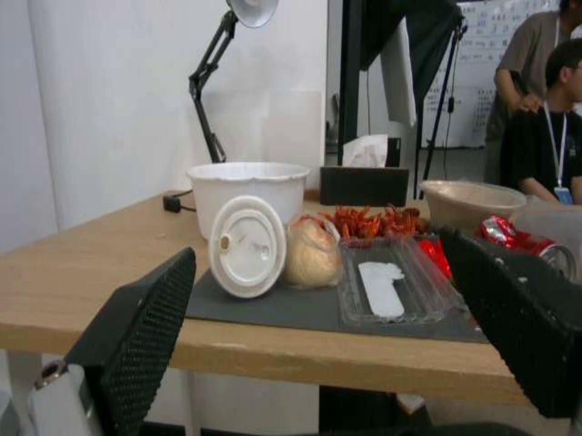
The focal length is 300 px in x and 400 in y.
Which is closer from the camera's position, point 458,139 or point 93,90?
point 93,90

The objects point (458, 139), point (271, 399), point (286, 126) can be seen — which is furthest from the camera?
point (458, 139)

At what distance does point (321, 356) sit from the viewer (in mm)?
256

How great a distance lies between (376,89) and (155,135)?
2.187 m

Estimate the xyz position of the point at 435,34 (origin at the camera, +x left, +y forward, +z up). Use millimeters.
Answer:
(-631, 1302, 633)

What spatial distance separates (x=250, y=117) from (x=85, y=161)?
56.5 centimetres

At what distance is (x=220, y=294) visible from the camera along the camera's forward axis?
1.141 feet

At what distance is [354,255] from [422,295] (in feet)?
0.427

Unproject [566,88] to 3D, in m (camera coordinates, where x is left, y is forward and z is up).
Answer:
(-1.372, 1.481, 0.518)

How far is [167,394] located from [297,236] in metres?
0.972

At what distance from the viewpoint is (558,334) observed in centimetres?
6.7

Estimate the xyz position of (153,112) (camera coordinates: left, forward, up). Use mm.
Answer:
(429, 904, 258)

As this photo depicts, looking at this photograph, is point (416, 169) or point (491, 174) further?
point (416, 169)

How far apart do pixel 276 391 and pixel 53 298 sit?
817mm

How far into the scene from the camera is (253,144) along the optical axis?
887 millimetres

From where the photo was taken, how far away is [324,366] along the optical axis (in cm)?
25.5

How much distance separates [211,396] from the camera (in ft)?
3.455

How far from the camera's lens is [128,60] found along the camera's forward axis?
0.882 m

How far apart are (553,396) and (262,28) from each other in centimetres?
88.9

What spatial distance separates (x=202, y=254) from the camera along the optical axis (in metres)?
0.468

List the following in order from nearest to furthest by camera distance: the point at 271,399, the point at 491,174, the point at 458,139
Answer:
the point at 271,399 → the point at 491,174 → the point at 458,139

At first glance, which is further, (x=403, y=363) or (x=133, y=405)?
(x=403, y=363)

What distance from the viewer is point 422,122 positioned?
247.1 centimetres
